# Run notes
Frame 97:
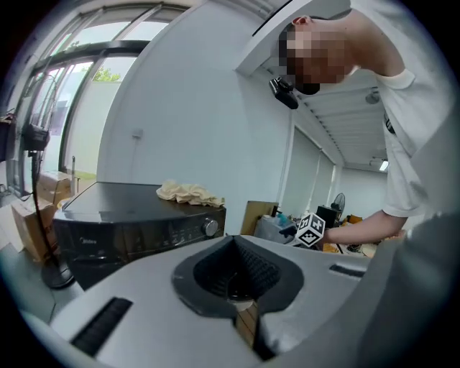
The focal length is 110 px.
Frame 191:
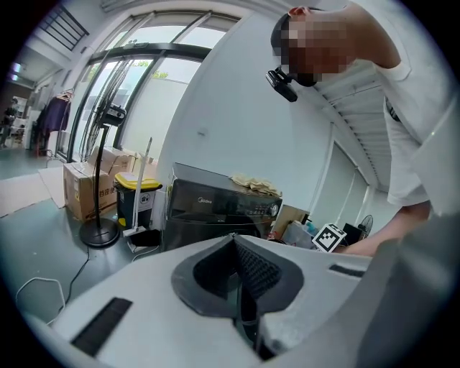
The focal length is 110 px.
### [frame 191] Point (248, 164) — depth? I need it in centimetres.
130.5

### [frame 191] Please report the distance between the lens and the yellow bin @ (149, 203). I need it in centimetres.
96.2

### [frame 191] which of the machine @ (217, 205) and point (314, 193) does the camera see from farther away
point (314, 193)

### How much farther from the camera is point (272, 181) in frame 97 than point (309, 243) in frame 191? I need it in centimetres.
56.0

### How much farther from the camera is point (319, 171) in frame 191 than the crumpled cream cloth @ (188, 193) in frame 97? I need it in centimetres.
111.4

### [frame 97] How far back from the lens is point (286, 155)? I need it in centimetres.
166.6

